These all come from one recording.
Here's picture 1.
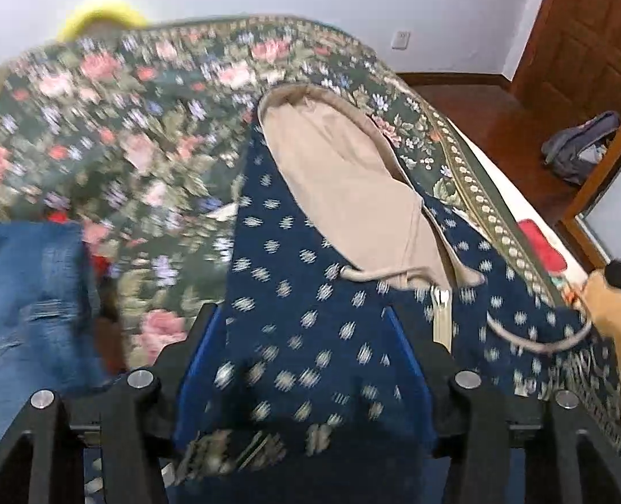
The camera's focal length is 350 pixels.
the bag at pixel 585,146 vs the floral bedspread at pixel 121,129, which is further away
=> the bag
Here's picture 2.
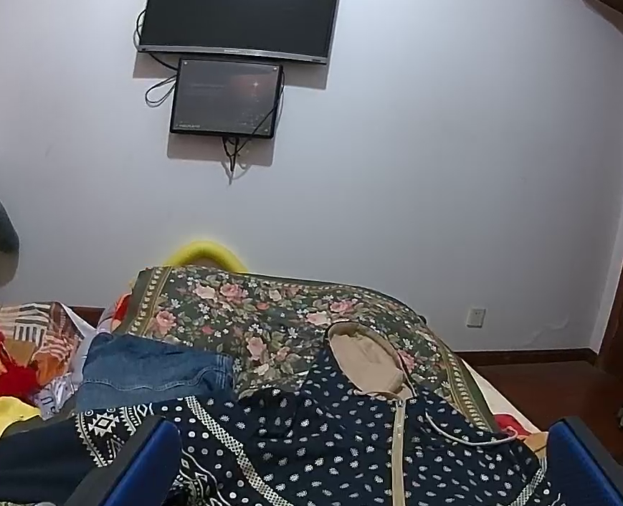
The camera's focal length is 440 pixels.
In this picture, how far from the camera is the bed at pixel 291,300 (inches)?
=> about 40.7 inches
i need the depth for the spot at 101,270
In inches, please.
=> about 65.5 inches
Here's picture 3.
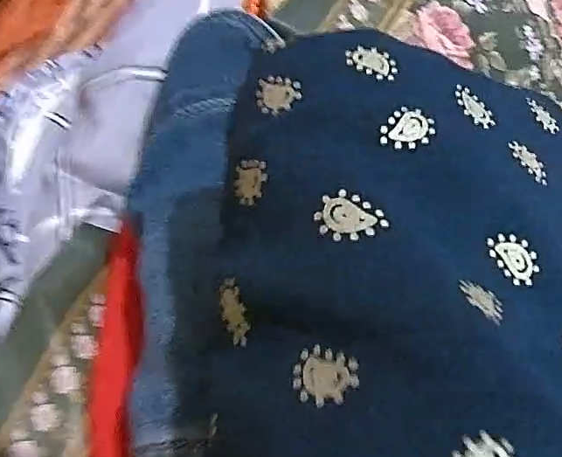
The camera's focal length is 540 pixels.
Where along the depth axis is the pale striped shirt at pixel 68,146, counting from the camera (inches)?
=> about 11.7 inches
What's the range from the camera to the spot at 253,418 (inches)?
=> about 3.3 inches
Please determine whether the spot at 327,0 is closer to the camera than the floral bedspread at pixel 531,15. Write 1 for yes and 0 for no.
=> 1
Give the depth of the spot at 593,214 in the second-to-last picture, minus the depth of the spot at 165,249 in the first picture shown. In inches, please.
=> 65.3 inches
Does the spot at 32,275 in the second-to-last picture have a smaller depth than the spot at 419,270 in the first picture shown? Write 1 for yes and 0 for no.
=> 0
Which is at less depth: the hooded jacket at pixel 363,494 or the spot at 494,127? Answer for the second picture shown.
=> the hooded jacket at pixel 363,494
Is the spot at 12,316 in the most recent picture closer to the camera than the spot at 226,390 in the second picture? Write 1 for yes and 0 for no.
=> 1
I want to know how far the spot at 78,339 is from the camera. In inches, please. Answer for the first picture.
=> about 7.2 inches
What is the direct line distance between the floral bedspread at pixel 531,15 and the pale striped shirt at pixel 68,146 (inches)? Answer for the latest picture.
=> about 13.4 inches
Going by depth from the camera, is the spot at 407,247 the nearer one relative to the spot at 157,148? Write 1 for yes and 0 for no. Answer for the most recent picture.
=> 1
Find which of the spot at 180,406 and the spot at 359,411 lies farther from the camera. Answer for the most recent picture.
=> the spot at 180,406
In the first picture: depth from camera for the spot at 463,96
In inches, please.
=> about 61.7 inches
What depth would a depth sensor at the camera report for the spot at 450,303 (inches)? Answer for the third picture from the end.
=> about 9.4 inches
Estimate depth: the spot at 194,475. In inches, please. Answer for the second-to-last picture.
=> about 17.7 inches
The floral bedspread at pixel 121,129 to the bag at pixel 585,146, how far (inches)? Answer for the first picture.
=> about 61.9 inches
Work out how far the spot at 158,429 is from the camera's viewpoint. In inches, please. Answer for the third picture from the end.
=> about 2.6 inches
